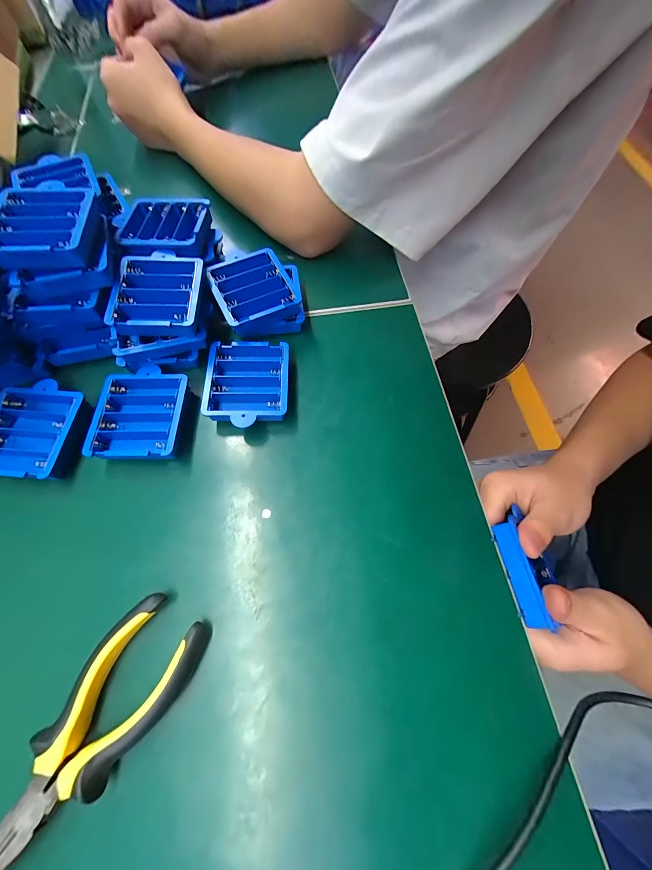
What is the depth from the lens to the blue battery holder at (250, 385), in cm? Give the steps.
Edge pixels: (204, 385), (288, 385)
Physical size across the view ~ 6.9 cm
Size in the image = 288 - 204 = 84 px
Focal length ~ 310 px
Depth = focal length * physical size / size in the image = 310 * 6.9 / 84 = 25.5 cm
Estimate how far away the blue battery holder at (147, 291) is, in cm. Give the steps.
Edge pixels: (110, 296), (201, 296)
Physical size across the view ~ 7.1 cm
Size in the image = 201 - 110 = 91 px
Depth = focal length * physical size / size in the image = 310 * 7.1 / 91 = 24.2 cm
